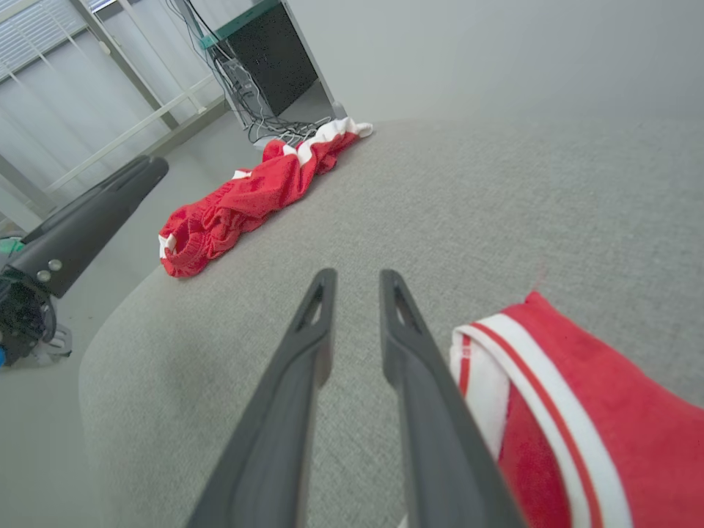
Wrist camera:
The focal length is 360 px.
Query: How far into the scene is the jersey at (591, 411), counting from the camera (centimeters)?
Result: approximately 10.8 cm
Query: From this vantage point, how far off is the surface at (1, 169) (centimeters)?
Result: approximately 254.8 cm
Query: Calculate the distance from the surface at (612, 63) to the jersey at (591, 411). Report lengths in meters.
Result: approximately 0.564 m
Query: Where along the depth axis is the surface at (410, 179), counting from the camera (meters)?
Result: approximately 0.330 m
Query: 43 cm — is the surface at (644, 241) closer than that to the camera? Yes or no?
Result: yes
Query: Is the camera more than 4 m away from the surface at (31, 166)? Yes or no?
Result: no
